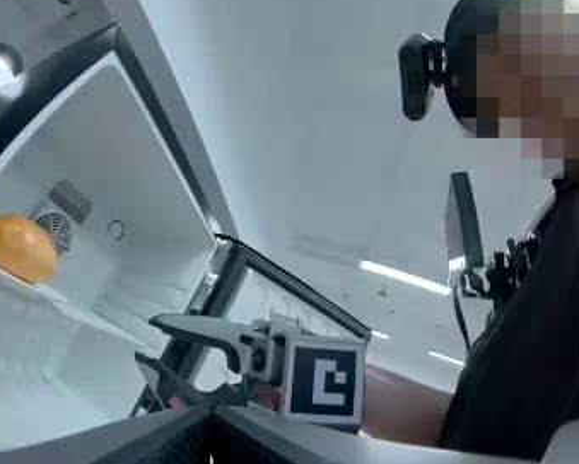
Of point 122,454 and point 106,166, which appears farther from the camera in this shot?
point 106,166

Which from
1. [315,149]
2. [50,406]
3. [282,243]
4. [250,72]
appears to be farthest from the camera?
[282,243]

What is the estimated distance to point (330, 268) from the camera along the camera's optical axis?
4.99 metres

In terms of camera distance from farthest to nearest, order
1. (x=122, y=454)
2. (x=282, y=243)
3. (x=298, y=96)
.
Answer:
(x=282, y=243) > (x=298, y=96) > (x=122, y=454)

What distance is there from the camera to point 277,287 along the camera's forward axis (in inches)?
20.55

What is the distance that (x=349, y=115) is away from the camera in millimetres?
2744

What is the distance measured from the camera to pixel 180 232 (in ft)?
1.50

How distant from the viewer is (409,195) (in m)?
3.27

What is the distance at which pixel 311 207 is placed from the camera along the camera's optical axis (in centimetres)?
395.1

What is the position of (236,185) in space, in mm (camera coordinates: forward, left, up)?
(2166, 431, 404)

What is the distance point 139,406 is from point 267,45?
8.651 ft

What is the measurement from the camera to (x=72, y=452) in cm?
3.9

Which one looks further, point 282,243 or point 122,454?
point 282,243

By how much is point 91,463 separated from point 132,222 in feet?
1.72

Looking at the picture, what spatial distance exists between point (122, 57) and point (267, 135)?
2526mm

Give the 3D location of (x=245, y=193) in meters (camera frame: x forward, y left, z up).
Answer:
(2.373, 0.394, 0.359)

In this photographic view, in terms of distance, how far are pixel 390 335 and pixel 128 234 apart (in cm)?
679.0

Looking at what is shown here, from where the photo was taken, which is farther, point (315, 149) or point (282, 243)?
point (282, 243)

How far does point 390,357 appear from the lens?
5.97 metres

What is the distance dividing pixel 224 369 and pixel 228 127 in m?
1.80

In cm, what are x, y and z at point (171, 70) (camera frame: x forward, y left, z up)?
(115.9, 54.3, 86.2)

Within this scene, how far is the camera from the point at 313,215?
4083 mm

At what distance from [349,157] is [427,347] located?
5.03 metres
